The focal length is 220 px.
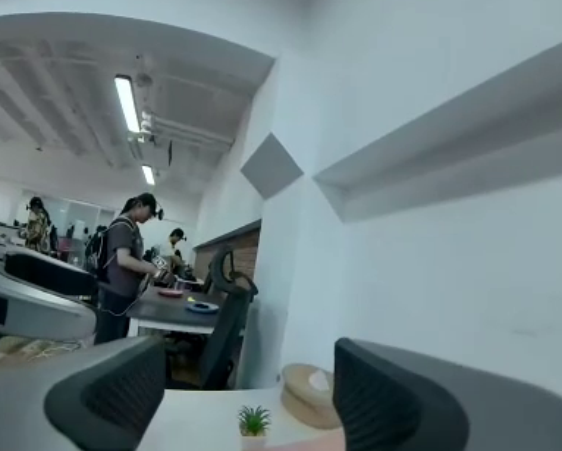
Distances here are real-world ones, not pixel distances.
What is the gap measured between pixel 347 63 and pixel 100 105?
3702 millimetres

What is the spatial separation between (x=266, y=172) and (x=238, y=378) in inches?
39.16

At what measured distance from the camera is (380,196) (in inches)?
28.34

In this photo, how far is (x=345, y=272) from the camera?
0.795m

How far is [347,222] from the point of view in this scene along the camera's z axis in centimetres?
84.8

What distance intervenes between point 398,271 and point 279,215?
53.1 centimetres

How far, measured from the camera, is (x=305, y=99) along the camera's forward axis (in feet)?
2.996

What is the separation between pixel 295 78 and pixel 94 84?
10.290 feet

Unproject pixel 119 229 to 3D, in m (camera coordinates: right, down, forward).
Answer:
(-1.193, 0.026, 1.382)

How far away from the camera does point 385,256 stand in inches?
25.83

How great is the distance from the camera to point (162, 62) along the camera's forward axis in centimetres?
194.4

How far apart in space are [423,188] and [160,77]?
9.634ft

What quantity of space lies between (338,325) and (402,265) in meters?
0.324

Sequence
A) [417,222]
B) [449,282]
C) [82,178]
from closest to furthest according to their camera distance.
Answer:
[449,282] < [417,222] < [82,178]

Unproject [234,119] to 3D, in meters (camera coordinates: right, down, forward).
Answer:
(-0.634, -1.507, 2.921)

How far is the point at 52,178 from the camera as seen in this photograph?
316.9 centimetres

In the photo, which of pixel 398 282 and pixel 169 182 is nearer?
pixel 398 282

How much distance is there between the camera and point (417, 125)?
0.479 meters

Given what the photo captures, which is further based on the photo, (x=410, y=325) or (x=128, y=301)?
(x=128, y=301)

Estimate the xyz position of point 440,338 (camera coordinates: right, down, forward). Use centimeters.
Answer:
(38.6, 25.9, 44.1)

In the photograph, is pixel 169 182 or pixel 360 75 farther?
pixel 169 182

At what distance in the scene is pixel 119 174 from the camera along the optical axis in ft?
12.747

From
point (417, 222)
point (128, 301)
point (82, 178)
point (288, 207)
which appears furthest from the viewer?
point (82, 178)
